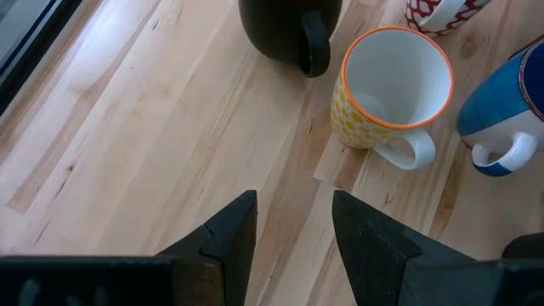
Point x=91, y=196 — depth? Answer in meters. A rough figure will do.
0.30 meters
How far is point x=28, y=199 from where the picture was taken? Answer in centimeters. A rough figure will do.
30 centimeters
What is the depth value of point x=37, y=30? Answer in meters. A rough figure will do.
0.33 meters
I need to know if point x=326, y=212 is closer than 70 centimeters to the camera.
yes
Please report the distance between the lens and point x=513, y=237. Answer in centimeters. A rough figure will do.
28 centimeters
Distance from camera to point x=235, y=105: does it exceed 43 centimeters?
no
